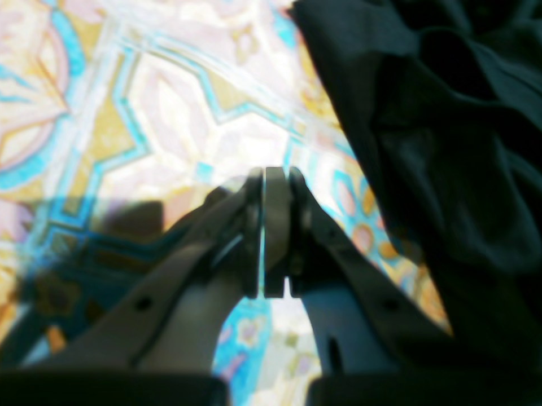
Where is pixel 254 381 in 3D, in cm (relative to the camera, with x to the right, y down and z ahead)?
(-0.7, 8.0, 13.6)

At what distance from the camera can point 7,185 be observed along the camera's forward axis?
98mm

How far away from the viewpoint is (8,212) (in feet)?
0.32

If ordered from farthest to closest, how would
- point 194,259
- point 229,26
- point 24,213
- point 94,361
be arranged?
point 229,26 → point 24,213 → point 194,259 → point 94,361

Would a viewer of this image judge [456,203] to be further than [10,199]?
Yes

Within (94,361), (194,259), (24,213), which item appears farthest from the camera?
(24,213)

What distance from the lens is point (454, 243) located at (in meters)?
0.17

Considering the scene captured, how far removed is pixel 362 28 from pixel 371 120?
0.160 ft

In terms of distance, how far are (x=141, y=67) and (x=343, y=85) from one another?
0.10 meters

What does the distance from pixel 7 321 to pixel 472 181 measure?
0.22m

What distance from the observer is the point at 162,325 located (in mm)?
58

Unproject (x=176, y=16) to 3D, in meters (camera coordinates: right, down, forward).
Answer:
(-0.038, -0.075, 0.124)

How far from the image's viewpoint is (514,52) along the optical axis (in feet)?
0.67

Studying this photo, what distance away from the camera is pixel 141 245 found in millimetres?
115

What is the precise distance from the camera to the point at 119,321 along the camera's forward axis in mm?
58

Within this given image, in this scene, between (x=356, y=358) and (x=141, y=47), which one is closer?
(x=356, y=358)

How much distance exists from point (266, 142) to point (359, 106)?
59 millimetres

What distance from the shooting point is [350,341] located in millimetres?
69

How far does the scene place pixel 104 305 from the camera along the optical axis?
0.11m

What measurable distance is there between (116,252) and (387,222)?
13.8 cm

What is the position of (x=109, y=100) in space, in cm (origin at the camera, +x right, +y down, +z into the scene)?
(-5.8, -3.7, 11.2)
